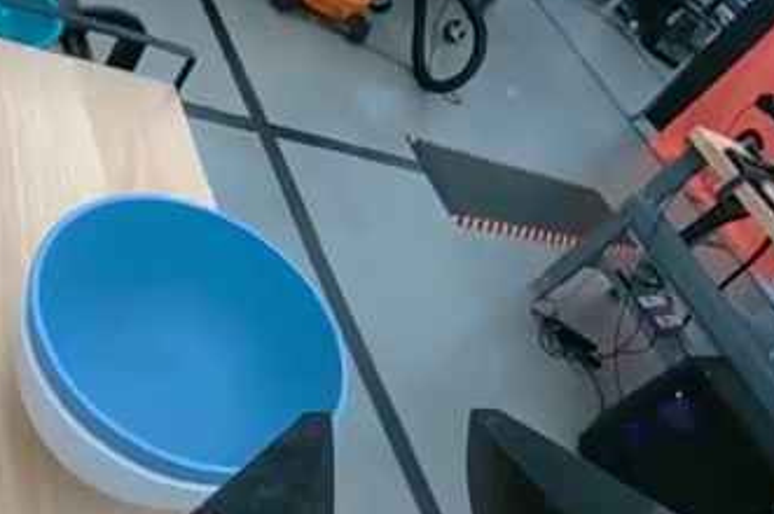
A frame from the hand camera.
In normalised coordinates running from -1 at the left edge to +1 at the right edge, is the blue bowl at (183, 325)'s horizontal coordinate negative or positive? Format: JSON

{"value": "negative"}

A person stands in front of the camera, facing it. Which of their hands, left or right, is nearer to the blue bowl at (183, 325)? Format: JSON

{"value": "right"}

